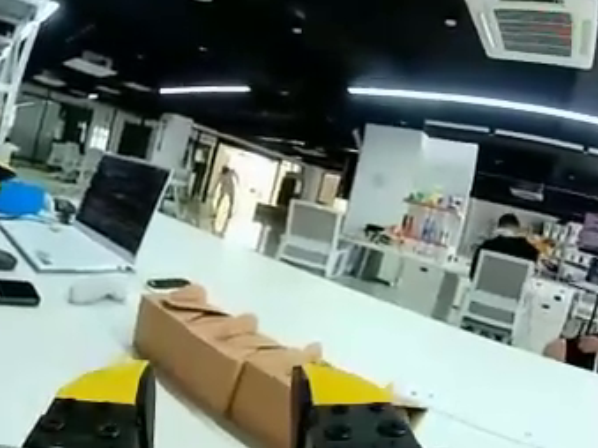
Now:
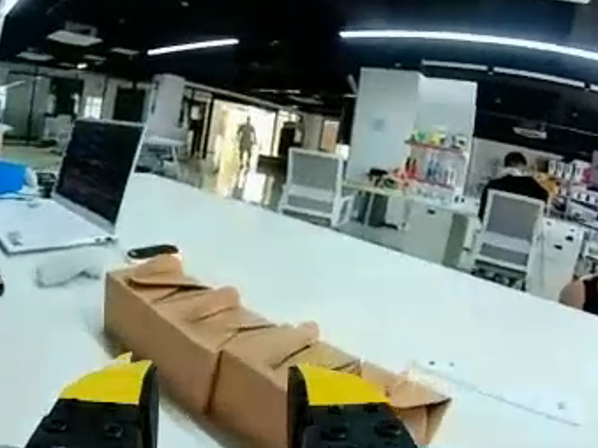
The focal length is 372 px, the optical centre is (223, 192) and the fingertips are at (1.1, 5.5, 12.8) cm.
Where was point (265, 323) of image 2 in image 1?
[278, 345]
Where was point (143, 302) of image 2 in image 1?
[178, 321]
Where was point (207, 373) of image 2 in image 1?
[231, 380]
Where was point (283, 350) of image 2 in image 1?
[294, 364]
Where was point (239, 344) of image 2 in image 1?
[258, 358]
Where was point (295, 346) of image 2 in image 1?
[304, 362]
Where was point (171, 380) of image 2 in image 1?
[196, 387]
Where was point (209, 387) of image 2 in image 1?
[231, 392]
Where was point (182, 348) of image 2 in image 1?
[211, 359]
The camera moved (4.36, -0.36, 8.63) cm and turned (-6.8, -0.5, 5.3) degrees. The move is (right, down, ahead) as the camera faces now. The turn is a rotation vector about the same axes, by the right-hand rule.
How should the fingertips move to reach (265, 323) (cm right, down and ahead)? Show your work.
Same point in image 1: (278, 345)
Lens distortion: too large to triangulate
Depth by eye ≈ 35.8 cm
Right of the camera ≈ 4.2 cm
Down from the camera ≈ 13.3 cm
Offset = (right, down, depth) − fingertips = (4.2, 13.3, 35.8) − (1.1, 5.5, 12.8) = (3.1, 7.8, 23.0) cm
Would the fingertips close on that exact spot? no
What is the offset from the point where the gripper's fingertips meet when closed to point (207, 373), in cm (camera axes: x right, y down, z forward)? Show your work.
Same point in image 1: (231, 380)
Lens distortion: too large to triangulate
Depth by eye ≈ 30.3 cm
Right of the camera ≈ -1.5 cm
Down from the camera ≈ 16.1 cm
Offset = (right, down, depth) − fingertips = (-1.5, 16.1, 30.3) − (1.1, 5.5, 12.8) = (-2.6, 10.6, 17.5) cm
Would the fingertips close on that exact spot? no
